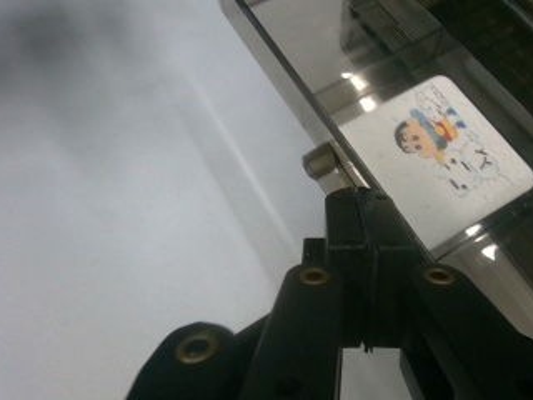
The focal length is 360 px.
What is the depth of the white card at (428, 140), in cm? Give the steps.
Physical span ≈ 5.4 cm
Edges: (397, 97), (483, 215)
Span in the image = sqrt((483 - 397)^2 + (215 - 97)^2) = 146 px
Depth = focal length * physical span / span in the image = 360 * 5.4 / 146 = 13.3 cm
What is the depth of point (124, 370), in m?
0.17
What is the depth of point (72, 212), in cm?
20.4
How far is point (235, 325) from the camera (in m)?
0.18
